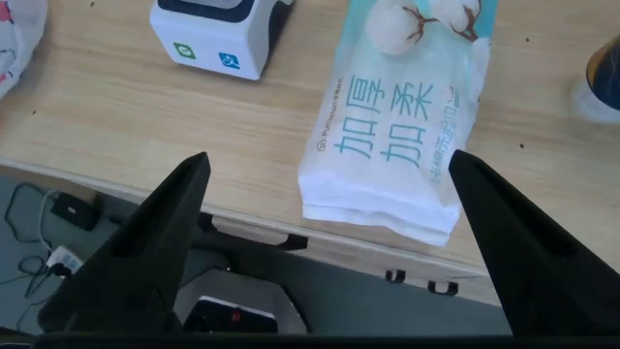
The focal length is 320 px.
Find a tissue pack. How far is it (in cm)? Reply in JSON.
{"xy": [397, 126], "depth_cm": 19.8}
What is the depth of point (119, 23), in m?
0.343
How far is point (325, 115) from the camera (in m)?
0.219
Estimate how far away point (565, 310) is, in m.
0.069
